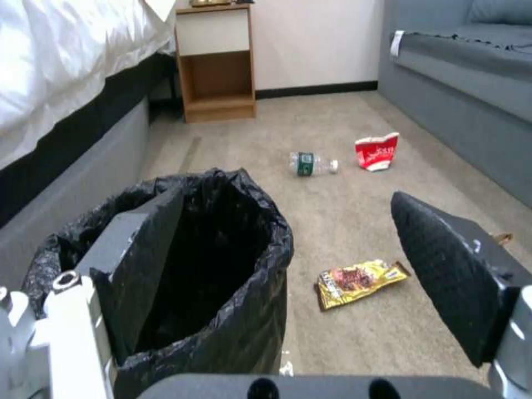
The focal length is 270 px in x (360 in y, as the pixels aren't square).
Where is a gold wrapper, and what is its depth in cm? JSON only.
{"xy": [361, 279], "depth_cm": 61.1}
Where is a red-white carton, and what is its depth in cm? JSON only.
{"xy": [377, 151], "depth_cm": 100.3}
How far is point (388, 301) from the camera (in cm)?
57.3
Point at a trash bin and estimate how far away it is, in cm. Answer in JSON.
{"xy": [222, 287], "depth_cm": 43.6}
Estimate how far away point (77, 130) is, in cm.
69.4
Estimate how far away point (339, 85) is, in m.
1.821
